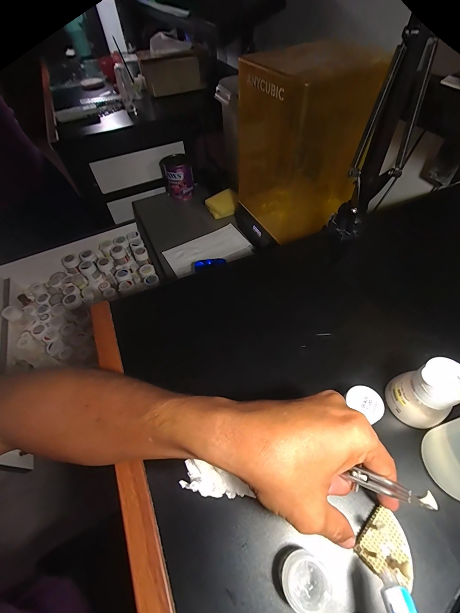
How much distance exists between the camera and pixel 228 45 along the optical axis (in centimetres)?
107.2

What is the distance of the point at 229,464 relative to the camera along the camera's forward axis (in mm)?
173

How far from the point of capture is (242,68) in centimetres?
46.5

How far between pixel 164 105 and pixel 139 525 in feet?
3.47

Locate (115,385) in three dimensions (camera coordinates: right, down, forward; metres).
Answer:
(-0.094, 0.065, 0.221)

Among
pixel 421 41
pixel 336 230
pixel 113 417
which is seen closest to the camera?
pixel 113 417

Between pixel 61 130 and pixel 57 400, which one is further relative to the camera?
pixel 61 130

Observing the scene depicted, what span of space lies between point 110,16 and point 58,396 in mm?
1565

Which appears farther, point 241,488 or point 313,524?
point 241,488

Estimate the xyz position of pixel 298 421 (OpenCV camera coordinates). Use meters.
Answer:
(0.046, 0.077, 0.180)

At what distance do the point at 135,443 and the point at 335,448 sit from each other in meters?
0.14

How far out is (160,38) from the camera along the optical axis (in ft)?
2.53

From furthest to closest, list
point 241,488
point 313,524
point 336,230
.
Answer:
point 336,230 > point 241,488 > point 313,524

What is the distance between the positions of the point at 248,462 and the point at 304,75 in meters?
0.50

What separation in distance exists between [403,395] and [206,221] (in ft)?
2.42

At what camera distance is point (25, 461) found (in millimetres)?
602

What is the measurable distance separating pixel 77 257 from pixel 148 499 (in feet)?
2.67

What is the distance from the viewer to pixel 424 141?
55.1 centimetres

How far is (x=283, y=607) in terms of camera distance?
0.19 metres

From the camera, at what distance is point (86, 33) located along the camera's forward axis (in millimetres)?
1102

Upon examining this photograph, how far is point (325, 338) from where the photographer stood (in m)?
0.32

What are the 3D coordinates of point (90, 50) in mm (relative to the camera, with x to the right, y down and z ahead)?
(-600, -1105, 1154)

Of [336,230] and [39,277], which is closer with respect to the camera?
[336,230]
